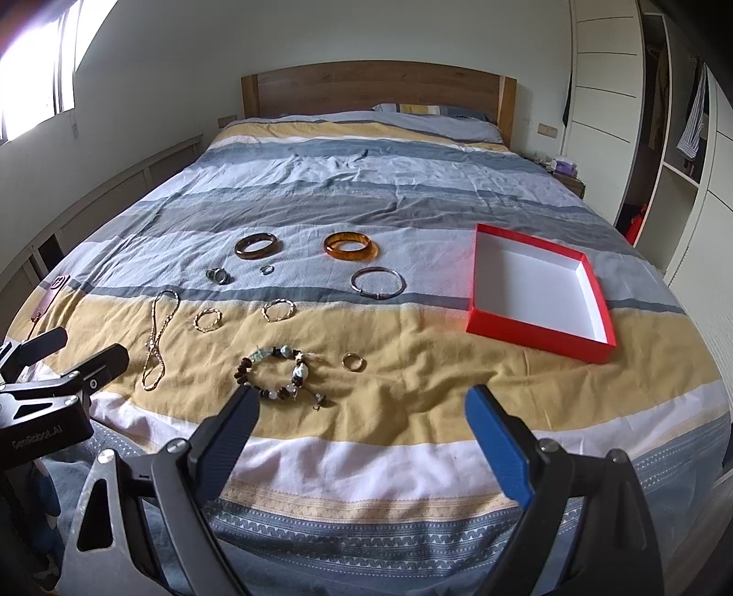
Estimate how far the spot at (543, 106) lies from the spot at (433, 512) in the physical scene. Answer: Roughly 230.7 cm
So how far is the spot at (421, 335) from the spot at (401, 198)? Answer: Roughly 40.5 cm
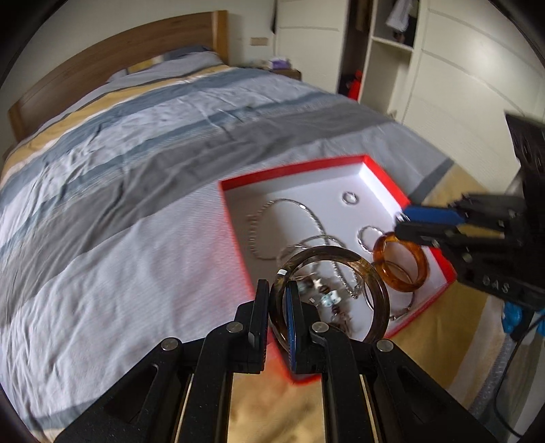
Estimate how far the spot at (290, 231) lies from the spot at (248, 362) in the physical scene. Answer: Roughly 17.2 cm
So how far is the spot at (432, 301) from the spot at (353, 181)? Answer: Roughly 19.3 cm
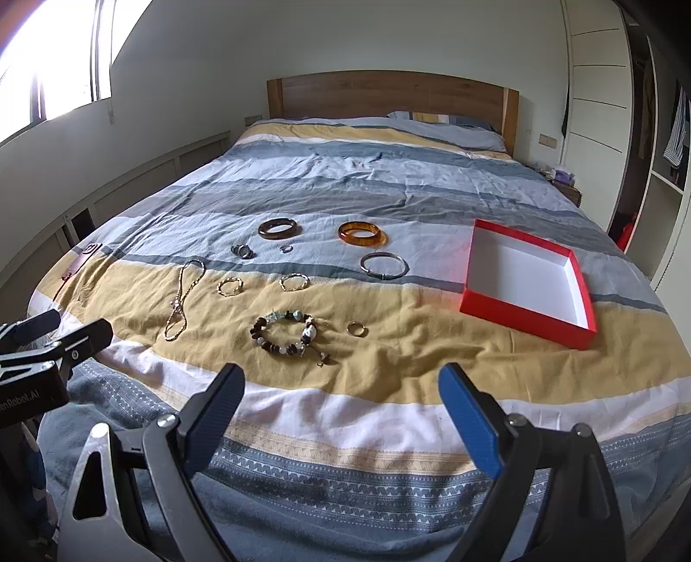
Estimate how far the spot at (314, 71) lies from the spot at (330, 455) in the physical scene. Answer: Roughly 215.1 cm
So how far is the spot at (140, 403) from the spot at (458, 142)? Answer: Roughly 173.4 cm
